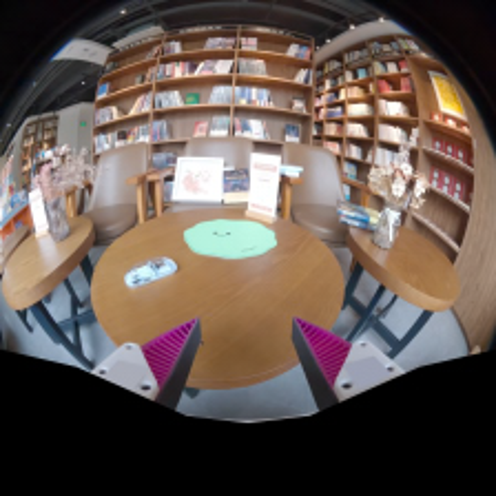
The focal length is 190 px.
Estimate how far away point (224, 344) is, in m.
0.25
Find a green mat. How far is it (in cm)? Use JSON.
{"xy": [231, 238], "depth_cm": 51.9}
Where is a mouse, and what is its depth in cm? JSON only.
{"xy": [151, 273], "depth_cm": 34.7}
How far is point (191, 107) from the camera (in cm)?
156.0
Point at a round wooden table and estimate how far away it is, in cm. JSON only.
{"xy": [222, 300], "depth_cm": 32.7}
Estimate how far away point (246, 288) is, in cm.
35.6
